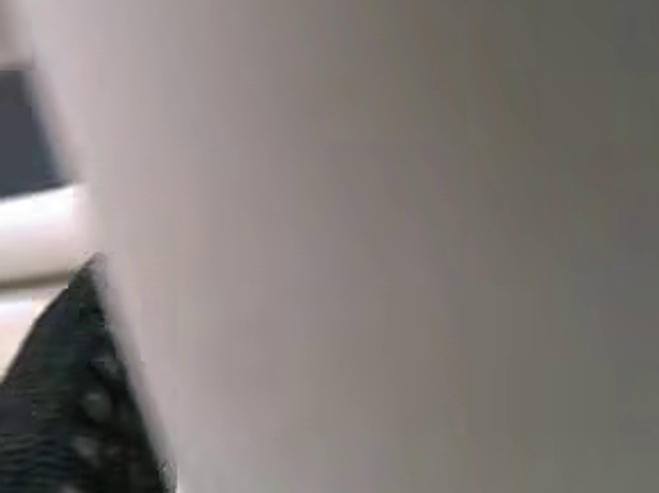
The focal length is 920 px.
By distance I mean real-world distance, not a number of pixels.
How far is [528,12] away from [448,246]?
1.2cm

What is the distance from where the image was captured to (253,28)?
0.147 feet

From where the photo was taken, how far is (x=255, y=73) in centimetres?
4.6

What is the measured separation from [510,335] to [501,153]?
0.010 m

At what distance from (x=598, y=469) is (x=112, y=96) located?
1.38 inches

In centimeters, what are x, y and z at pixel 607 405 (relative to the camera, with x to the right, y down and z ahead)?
(1.6, 0.9, 5.2)

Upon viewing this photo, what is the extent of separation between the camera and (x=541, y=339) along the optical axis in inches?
1.97

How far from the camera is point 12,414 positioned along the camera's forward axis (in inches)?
2.57

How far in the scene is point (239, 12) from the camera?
1.76 inches

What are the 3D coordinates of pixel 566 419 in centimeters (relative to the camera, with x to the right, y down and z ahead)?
(1.3, 1.0, 5.2)

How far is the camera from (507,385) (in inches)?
2.03

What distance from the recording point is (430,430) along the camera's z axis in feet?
0.175

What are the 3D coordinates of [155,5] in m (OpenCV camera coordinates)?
(-0.009, -0.012, 0.046)

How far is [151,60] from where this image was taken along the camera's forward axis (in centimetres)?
4.8

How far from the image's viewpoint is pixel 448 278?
49 millimetres
